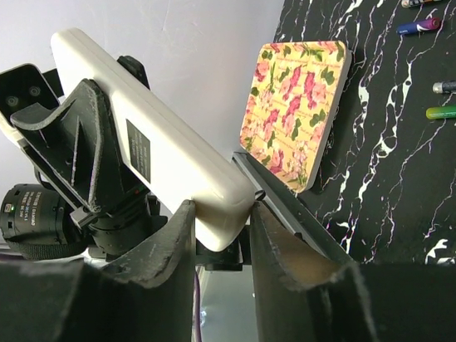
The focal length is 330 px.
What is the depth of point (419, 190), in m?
0.302
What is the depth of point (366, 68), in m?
0.390
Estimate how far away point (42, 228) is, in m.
0.269
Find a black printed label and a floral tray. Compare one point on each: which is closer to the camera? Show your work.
Black printed label: at (139, 143), depth ≈ 15.2 cm
Floral tray: at (299, 78), depth ≈ 52.7 cm
Comparison: 15.2 < 52.7
Closer: black printed label
